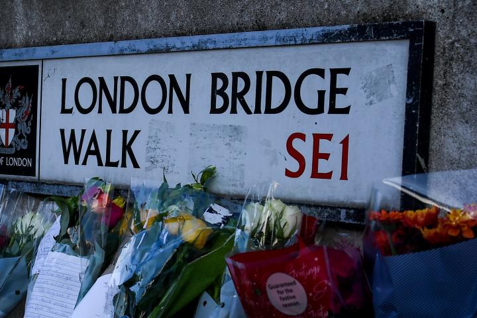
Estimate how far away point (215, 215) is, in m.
2.482
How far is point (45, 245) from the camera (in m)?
2.740
